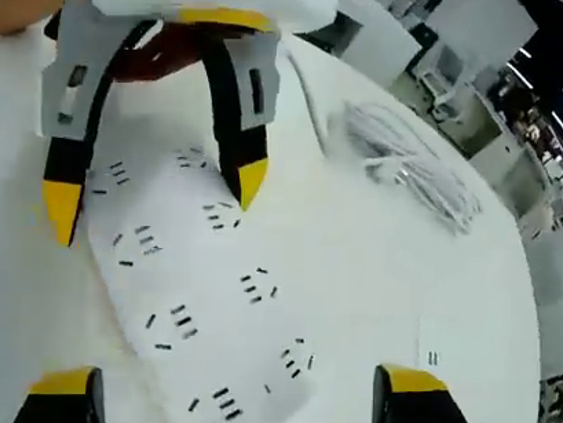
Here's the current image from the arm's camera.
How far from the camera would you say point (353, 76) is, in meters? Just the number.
0.475
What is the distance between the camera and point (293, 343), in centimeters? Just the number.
14.5
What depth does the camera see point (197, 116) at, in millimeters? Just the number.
238
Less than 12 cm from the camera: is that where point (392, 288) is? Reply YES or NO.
NO
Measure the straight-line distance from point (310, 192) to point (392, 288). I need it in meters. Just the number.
0.114
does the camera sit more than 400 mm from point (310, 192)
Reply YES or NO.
NO
